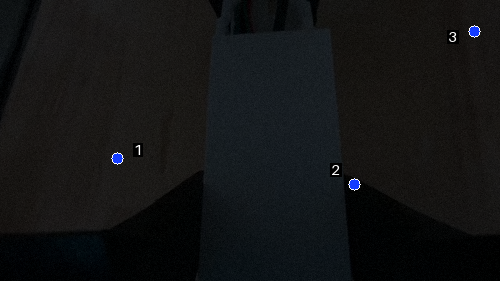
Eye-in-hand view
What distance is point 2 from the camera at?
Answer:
89 mm or so.
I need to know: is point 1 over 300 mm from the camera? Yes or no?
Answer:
No.
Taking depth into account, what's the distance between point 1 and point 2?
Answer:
134 mm or so.
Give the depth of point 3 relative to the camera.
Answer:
131 mm from the camera.
